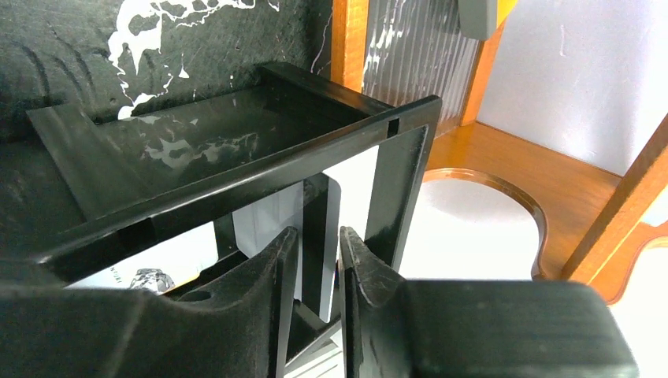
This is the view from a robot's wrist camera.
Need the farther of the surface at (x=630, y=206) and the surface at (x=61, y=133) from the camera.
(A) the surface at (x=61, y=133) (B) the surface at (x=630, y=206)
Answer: B
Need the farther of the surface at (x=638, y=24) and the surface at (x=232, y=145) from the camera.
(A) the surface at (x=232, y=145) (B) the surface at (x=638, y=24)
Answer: B
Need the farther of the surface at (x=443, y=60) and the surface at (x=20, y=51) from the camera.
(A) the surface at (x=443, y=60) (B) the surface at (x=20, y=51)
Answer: A
